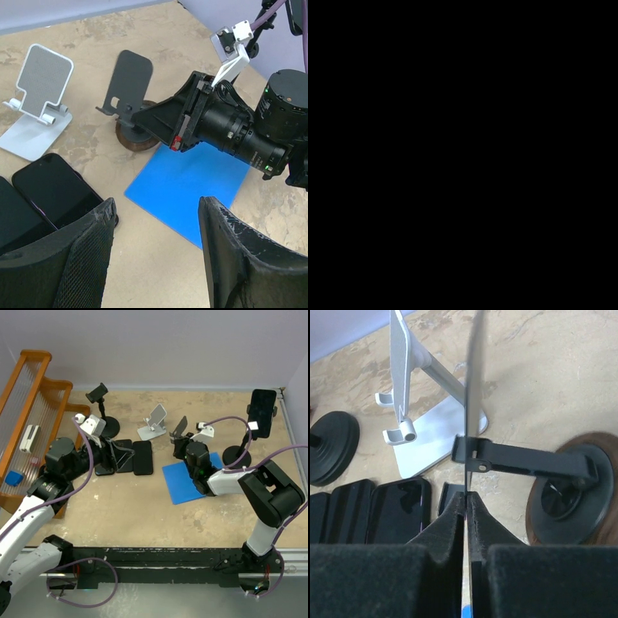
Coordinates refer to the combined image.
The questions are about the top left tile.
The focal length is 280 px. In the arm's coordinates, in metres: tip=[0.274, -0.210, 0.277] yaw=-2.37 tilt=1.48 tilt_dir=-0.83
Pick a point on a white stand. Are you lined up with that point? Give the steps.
White stand: pixel (36, 103)
Going straight down, the gripper lands at: (107, 293)
Gap right in the image ≈ -0.140 m
Gap up in the image ≈ 0.222 m
Image right, in the arm's axes = (cos(yaw), sin(yaw)) = (cos(-2.37), sin(-2.37)) = (-0.717, -0.697)
Image up, in the arm's axes = (-sin(yaw), cos(yaw)) = (0.697, -0.717)
Move = gap right × image right + gap up × image up = -0.140 × (-0.717, -0.697) + 0.222 × (0.697, -0.717) = (0.255, -0.062) m
Target = tip + move = (0.274, -0.210) + (0.255, -0.062) = (0.529, -0.272) m
Distance to move = √(0.255² + (-0.062)²) = 0.262 m
Lined up (within 0.02 m)? 0.262 ≥ 0.02, so no
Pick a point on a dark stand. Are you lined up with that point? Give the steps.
Dark stand: pixel (129, 77)
Going straight down, the gripper lands at: (107, 293)
Gap right in the image ≈ -0.022 m (as if seen from straight overhead; perspective puts the point's pixel right of the landing spot)
Gap up in the image ≈ 0.254 m
Image right, in the arm's axes = (cos(yaw), sin(yaw)) = (cos(-2.37), sin(-2.37)) = (-0.717, -0.697)
Image up, in the arm's axes = (-sin(yaw), cos(yaw)) = (0.697, -0.717)
Move = gap right × image right + gap up × image up = -0.022 × (-0.717, -0.697) + 0.254 × (0.697, -0.717) = (0.193, -0.167) m
Target = tip + move = (0.274, -0.210) + (0.193, -0.167) = (0.467, -0.377) m
Distance to move = √(0.193² + (-0.167)²) = 0.255 m
Lined up (within 0.02 m)? 0.255 ≥ 0.02, so no
